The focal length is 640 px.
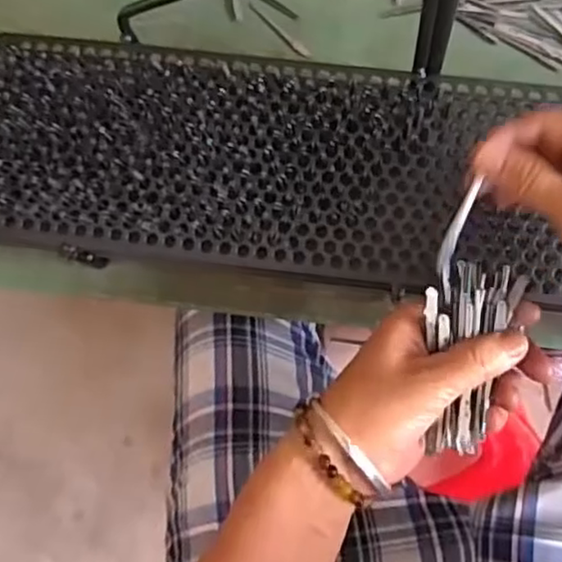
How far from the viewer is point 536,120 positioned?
0.986 feet

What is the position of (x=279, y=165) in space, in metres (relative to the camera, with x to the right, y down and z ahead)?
(0.001, -0.076, 0.404)

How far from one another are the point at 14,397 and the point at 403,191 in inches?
37.36

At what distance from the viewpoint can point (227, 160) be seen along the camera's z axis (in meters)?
0.410

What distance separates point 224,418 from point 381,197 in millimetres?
232

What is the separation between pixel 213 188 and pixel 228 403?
0.647 ft

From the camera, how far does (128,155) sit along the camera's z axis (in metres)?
0.422

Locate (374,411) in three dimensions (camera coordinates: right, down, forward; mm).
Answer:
(49, 61, 329)

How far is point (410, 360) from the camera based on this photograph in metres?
0.331

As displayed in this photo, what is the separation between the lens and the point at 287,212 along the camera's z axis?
1.322ft

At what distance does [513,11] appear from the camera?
1.503ft

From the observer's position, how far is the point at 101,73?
42.9 cm

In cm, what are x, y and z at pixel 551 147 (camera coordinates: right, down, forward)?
(13.7, -6.8, 29.9)

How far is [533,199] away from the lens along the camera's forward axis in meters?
0.293

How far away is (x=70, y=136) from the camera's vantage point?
1.413 ft
